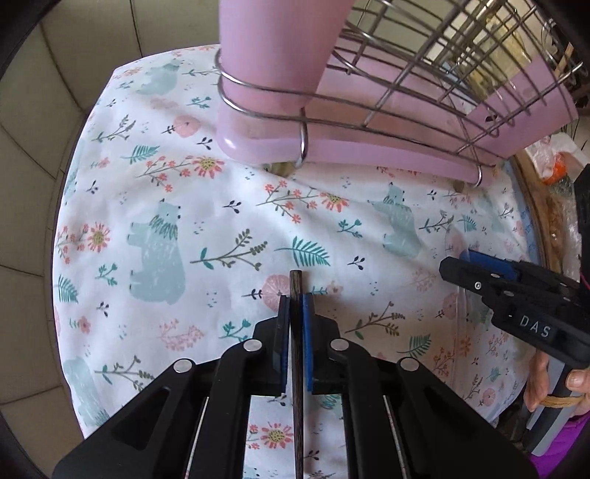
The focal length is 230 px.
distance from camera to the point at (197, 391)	2.3 inches
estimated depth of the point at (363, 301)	5.3 inches
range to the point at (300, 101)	4.2 inches
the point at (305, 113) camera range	4.7 inches
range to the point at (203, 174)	5.2 inches
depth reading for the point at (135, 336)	3.9 inches
